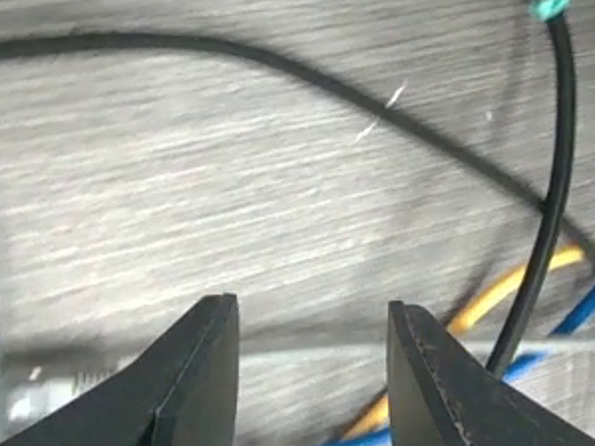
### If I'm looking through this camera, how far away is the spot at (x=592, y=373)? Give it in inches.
Around 14.1 in.

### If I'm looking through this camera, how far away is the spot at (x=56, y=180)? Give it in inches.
Around 9.6 in.

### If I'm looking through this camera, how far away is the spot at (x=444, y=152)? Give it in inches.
Around 11.3 in.

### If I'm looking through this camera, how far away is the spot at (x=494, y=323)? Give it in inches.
Around 12.8 in.

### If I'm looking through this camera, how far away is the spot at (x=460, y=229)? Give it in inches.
Around 12.0 in.

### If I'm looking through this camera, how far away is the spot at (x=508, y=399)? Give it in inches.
Around 3.7 in.

